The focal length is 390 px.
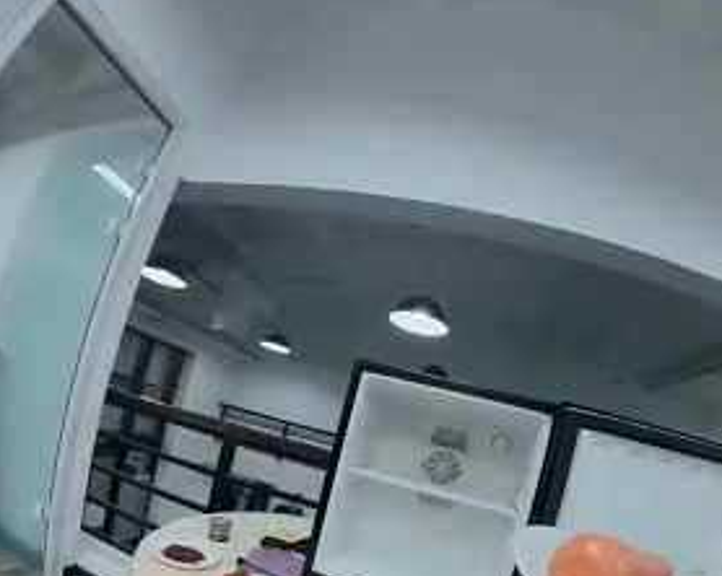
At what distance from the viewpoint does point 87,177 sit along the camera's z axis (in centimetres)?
162.4

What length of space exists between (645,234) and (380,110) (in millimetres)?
1310

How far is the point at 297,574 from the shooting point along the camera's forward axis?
0.590 meters

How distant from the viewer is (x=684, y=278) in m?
1.400

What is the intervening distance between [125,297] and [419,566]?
1.645m

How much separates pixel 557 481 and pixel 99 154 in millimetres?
2118

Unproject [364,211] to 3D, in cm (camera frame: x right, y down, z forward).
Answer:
(1.5, -34.6, 185.1)

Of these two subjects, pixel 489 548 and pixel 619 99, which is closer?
pixel 489 548

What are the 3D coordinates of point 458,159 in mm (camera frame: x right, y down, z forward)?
(406, -571, 1741)

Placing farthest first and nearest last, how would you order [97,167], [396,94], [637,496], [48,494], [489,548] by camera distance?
[396,94], [97,167], [48,494], [489,548], [637,496]

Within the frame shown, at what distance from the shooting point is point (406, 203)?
1.722 meters

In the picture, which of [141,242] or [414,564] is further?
[141,242]

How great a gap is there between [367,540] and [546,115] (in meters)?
1.899

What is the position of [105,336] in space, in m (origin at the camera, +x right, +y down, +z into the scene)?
(-1.103, 0.144, 1.587)

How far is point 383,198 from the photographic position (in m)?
1.742

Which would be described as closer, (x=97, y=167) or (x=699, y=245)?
(x=699, y=245)

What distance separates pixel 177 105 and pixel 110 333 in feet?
3.637

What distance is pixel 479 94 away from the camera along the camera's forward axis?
6.133 feet

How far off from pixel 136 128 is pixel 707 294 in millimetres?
2684

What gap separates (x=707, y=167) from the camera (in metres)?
1.499

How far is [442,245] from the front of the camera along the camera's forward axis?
3456 millimetres

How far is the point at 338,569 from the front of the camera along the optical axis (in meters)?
0.596

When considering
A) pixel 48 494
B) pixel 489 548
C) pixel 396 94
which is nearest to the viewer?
pixel 489 548
